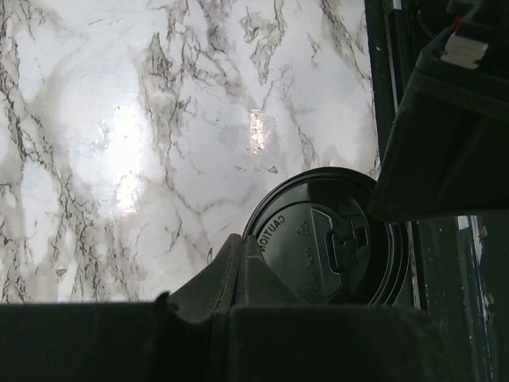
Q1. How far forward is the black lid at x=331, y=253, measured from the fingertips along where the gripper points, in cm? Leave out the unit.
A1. 1.5

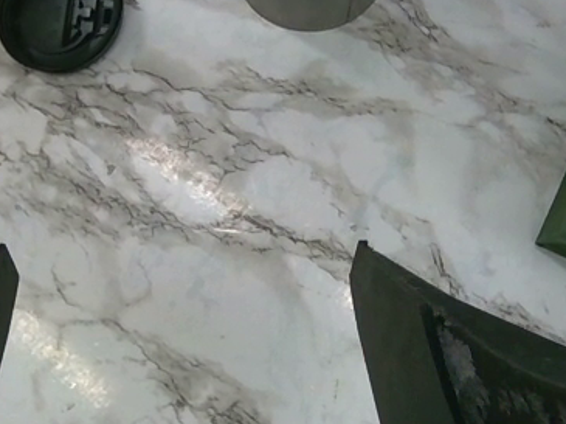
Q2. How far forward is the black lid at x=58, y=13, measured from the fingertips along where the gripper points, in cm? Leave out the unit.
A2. 29.3

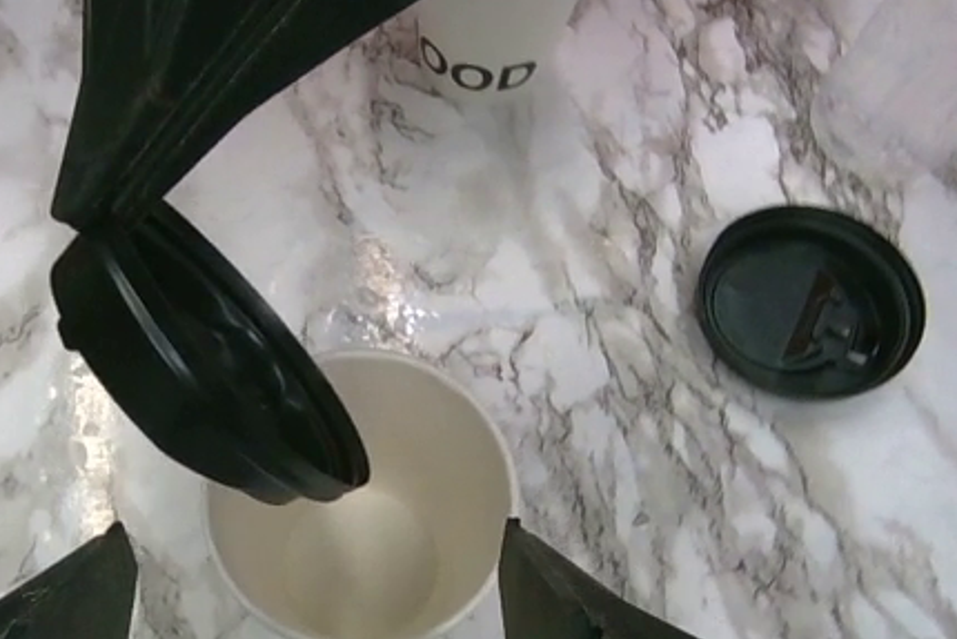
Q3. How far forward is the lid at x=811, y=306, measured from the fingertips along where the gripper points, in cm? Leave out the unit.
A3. 20.7

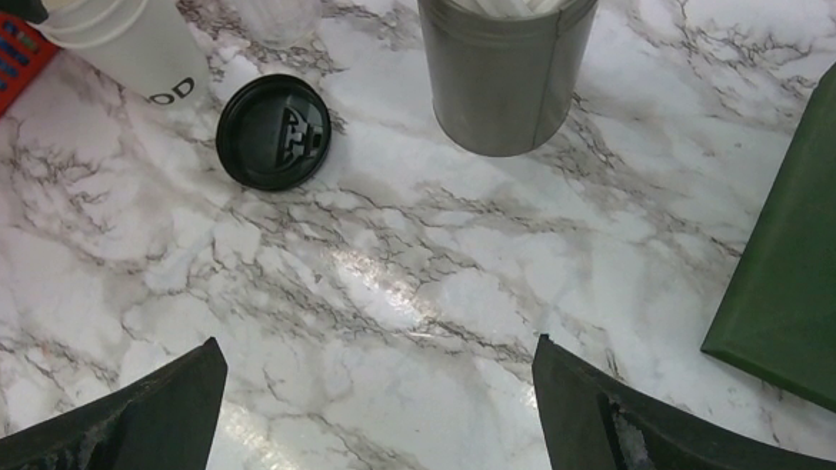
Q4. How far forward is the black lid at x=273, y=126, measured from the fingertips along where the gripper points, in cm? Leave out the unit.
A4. 30.2

